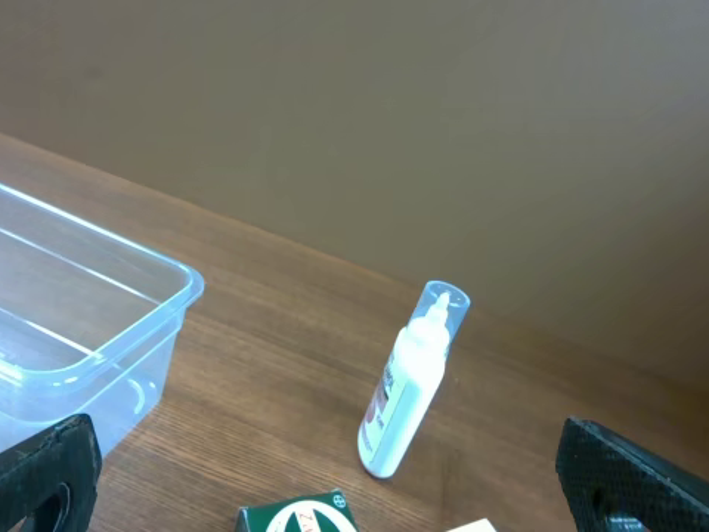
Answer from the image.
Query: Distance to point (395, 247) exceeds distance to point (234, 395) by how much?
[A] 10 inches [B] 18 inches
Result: A
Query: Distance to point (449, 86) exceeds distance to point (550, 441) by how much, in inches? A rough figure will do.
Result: 4 inches
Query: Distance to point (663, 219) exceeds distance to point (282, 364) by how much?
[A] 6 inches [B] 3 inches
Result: A
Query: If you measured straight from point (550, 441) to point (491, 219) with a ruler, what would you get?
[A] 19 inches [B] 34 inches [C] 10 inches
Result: C
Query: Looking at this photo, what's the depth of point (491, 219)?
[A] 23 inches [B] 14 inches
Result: A
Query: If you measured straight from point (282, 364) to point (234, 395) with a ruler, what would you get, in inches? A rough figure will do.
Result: 2 inches
